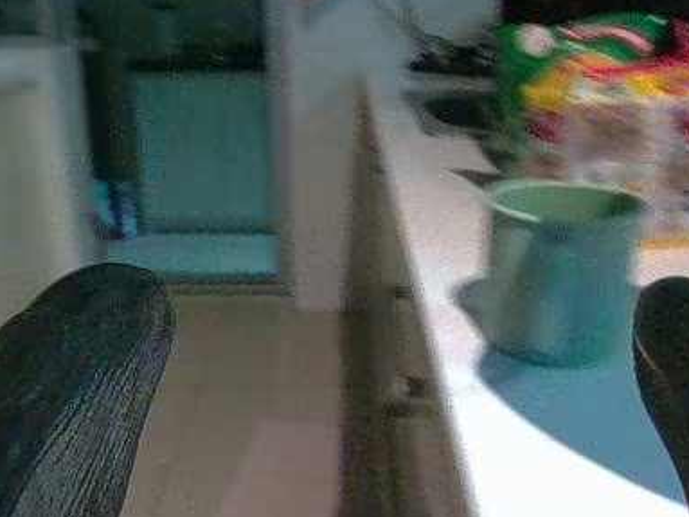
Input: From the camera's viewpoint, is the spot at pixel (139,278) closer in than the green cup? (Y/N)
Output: Y
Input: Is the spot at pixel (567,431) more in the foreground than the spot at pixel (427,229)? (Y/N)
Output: Y
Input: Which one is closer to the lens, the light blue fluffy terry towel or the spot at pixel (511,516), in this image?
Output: Not in frame
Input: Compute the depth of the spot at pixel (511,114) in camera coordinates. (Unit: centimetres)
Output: ~62.3 cm
